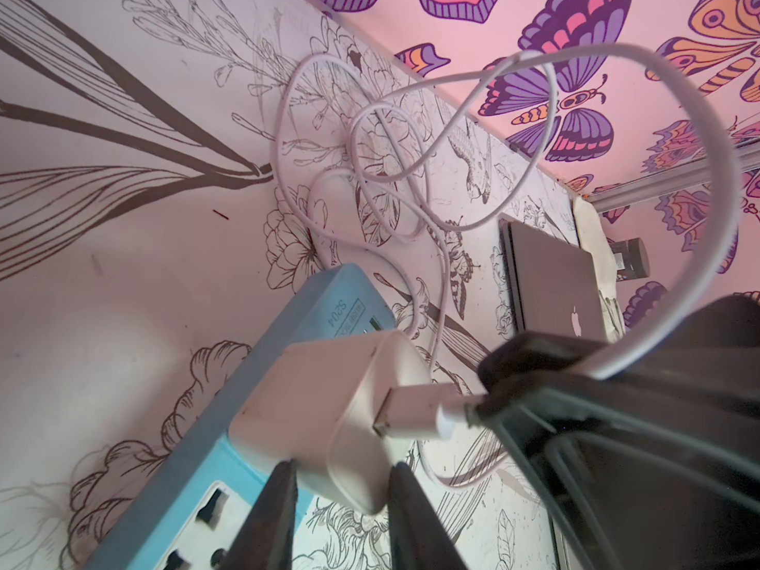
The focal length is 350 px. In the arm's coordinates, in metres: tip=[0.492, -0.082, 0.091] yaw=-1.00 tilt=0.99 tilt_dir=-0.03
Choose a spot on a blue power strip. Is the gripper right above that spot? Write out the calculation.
Blue power strip: pixel (336, 307)
Spot straight below the gripper: (343, 482)
Error right in the image: about 0.036 m, after correcting for the viewing angle (in raw pixels, the point is left of the landing spot)
Error up in the image: about 0.060 m
Image right, in the arm's axes = (cos(yaw), sin(yaw)) = (cos(-1.00), sin(-1.00)) = (0.540, -0.841)
Image up, in the arm's axes = (-sin(yaw), cos(yaw)) = (0.841, 0.540)
Move = error right * image right + error up * image up = 0.036 * (0.540, -0.841) + 0.060 * (0.841, 0.540) = (0.070, 0.002) m
Goal = tip + move = (0.492, -0.082) + (0.070, 0.002) = (0.562, -0.080) m
Distance to move = sqrt(0.070^2 + 0.002^2) = 0.070 m
Lined up (within 0.02 m)? 0.070 >= 0.02, so no
